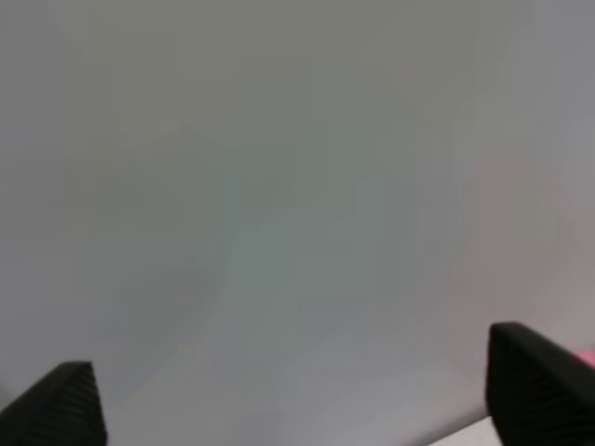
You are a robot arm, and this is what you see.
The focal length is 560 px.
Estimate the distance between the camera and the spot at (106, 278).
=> Close to 23.5 cm.
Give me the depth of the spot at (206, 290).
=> I'd estimate 25.8 cm.
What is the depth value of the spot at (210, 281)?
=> Somewhere near 25.6 cm.
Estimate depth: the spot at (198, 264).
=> About 24.9 cm from the camera.
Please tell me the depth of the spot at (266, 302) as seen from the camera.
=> Maybe 27.6 cm.
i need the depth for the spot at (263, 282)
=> It's roughly 26.9 cm from the lens.
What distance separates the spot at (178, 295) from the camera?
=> Depth: 25.3 cm.
